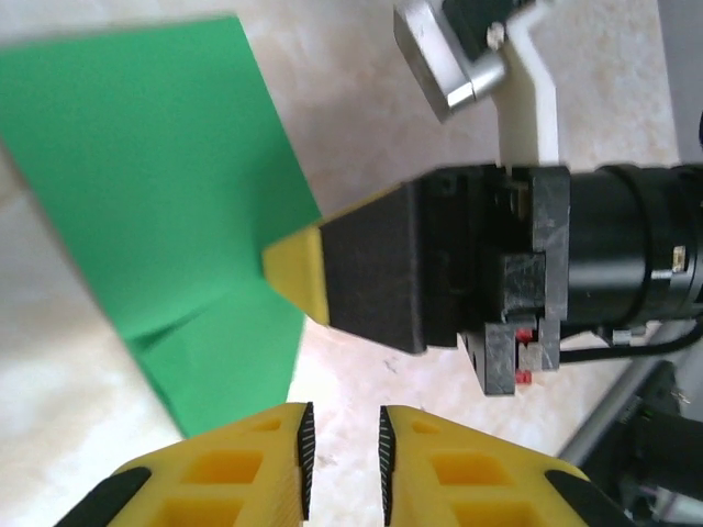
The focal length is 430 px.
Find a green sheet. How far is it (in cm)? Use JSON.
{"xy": [145, 134], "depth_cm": 15.4}
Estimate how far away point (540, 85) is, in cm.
13.1
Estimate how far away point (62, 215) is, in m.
0.139
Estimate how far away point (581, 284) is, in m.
0.137
